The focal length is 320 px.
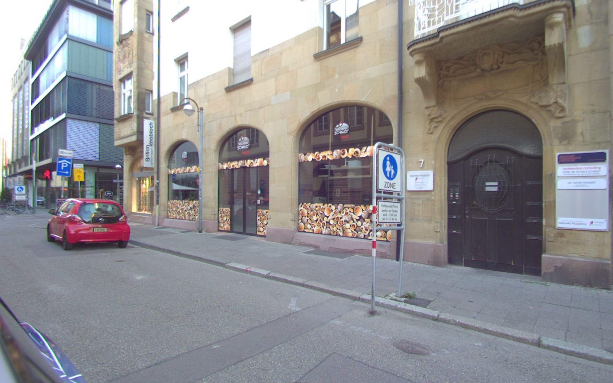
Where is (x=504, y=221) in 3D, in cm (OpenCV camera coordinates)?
(376, 57, 592)

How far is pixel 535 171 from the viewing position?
18.4 feet

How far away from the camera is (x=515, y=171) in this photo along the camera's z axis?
19.2ft

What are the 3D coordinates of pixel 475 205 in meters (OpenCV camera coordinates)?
(3.42, 0.29, 6.28)

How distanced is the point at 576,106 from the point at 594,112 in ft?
0.78

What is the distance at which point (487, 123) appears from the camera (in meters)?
9.44

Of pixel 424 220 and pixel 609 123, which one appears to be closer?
pixel 609 123

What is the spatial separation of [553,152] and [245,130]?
887 cm

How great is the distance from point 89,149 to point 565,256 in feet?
102

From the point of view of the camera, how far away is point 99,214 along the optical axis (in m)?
10.1

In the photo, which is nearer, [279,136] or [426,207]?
[426,207]

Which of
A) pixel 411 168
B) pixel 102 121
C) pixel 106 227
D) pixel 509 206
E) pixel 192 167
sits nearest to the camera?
pixel 509 206

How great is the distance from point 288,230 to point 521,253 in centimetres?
551

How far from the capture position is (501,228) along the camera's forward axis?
19.5 feet

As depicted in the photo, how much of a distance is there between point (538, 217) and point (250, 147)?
8043 mm

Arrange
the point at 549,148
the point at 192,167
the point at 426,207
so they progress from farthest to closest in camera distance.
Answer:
1. the point at 192,167
2. the point at 426,207
3. the point at 549,148

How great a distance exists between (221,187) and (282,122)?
4.04 metres

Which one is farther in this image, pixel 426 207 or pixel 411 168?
pixel 411 168

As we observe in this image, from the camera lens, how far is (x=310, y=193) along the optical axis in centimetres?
960

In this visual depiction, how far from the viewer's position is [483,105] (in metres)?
5.94

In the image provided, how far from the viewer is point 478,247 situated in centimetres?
622

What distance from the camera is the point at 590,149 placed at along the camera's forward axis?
16.0 ft

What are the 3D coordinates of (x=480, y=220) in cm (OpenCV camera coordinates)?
(345, 57, 616)
